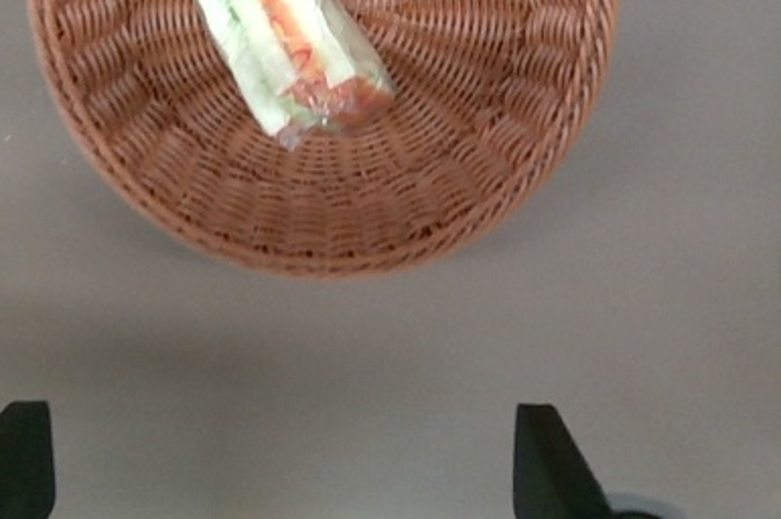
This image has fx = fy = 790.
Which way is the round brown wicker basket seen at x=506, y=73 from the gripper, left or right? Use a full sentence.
Horizontally, the round brown wicker basket seen at x=506, y=73 is offset from the gripper to the right.
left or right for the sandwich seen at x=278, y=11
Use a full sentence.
To grasp the sandwich seen at x=278, y=11, the jaws have to slide left.
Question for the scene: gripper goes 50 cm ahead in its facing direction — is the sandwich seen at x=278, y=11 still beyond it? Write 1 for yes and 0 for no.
0
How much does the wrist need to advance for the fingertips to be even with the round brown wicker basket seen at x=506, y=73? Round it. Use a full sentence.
To be level with the round brown wicker basket seen at x=506, y=73, the gripper must still advance 11 in.
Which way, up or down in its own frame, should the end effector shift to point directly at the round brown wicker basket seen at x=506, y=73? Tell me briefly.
Shift up.
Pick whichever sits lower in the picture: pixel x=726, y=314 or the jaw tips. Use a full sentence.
The jaw tips are lower in the picture.
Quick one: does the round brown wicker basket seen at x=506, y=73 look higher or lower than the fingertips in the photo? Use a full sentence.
The round brown wicker basket seen at x=506, y=73 is higher in the photo.
